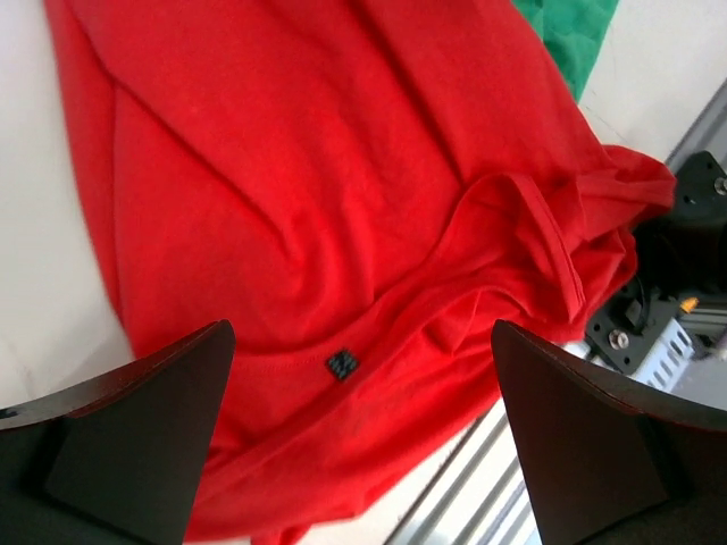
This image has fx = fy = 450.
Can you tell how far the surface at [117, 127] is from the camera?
23.7 centimeters
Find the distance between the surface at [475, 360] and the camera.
30.4 centimeters
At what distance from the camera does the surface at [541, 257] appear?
27.6 centimeters
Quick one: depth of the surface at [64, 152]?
24.6 centimeters
